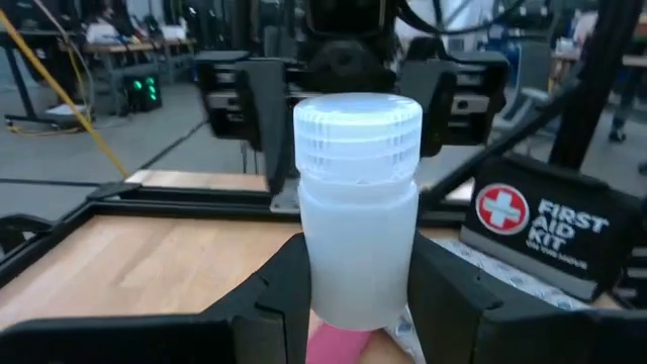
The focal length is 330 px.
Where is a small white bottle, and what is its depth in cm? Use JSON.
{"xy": [360, 202], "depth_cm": 7.7}
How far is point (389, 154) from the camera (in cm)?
7.3
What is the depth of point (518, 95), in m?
2.475
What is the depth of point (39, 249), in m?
0.412
